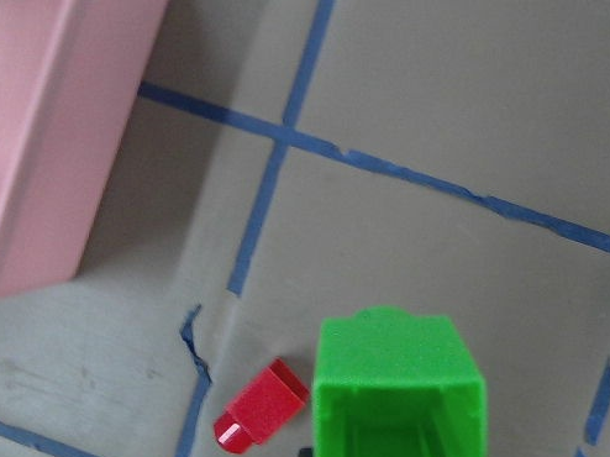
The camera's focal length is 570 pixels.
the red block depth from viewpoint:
333 millimeters
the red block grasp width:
30 millimeters
